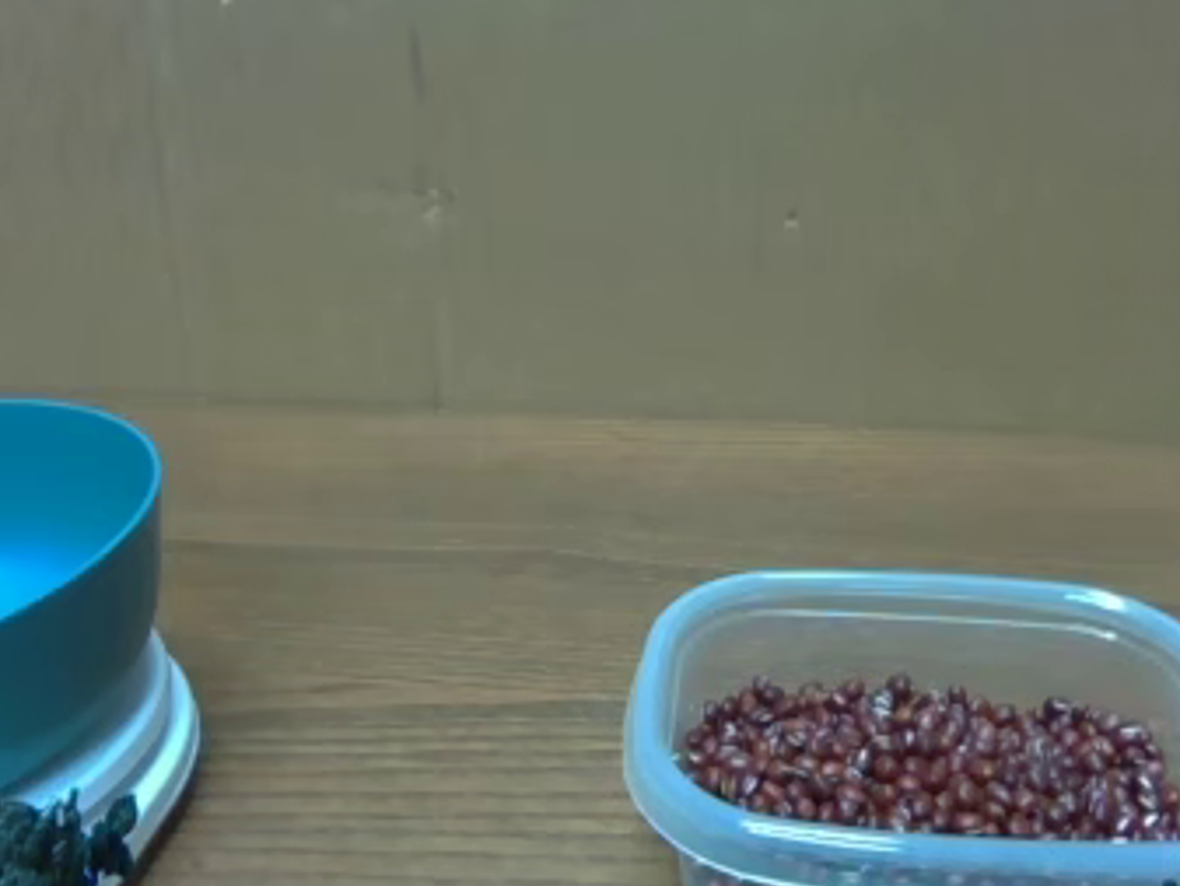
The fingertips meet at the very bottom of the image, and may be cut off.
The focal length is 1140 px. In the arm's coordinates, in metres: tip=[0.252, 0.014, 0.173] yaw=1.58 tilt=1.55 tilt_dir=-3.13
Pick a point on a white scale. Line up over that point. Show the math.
White scale: pixel (155, 772)
Spot straight below the gripper: below the picture
Offset right in the picture ~ -0.149 m
Offset up in the picture ~ 0.193 m
Picture right, in the arm's axes = (cos(yaw), sin(yaw)) = (cos(1.58), sin(1.58)) = (-0.009, 1.000)
Picture up, in the arm's axes = (-sin(yaw), cos(yaw)) = (-1.000, -0.009)
Move = offset right * picture right + offset up * picture up = -0.149 * (-0.009, 1.000) + 0.193 * (-1.000, -0.009) = (-0.192, -0.151) m
Goal = tip + move = (0.252, 0.014) + (-0.192, -0.151) = (0.060, -0.137) m
Length of the move = sqrt((-0.192)**2 + (-0.151)**2) = 0.244 m
Lined up before moving (within 0.02 m)? 0.244 >= 0.02, so no
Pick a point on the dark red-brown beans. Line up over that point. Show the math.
Dark red-brown beans: pixel (919, 754)
Spot straight below the gripper: below the picture
Offset right in the picture ~ 0.075 m
Offset up in the picture ~ 0.176 m
Picture right, in the arm's axes = (cos(yaw), sin(yaw)) = (cos(1.58), sin(1.58)) = (-0.009, 1.000)
Picture up, in the arm's axes = (-sin(yaw), cos(yaw)) = (-1.000, -0.009)
Move = offset right * picture right + offset up * picture up = 0.075 * (-0.009, 1.000) + 0.176 * (-1.000, -0.009) = (-0.177, 0.073) m
Goal = tip + move = (0.252, 0.014) + (-0.177, 0.073) = (0.075, 0.087) m
Length of the move = sqrt((-0.177)**2 + 0.073**2) = 0.191 m
Lined up before moving (within 0.02 m)? 0.191 >= 0.02, so no
